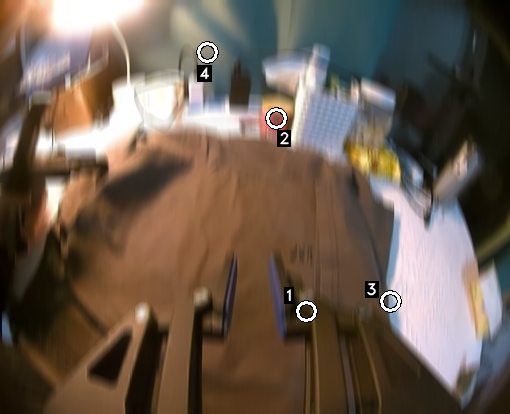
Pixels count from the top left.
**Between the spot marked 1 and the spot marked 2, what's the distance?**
30.4cm.

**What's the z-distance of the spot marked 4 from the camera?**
28.4cm.

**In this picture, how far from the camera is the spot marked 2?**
30.5cm.

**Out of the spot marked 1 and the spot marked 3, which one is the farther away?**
The spot marked 3.

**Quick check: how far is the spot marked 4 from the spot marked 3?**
49.4cm.

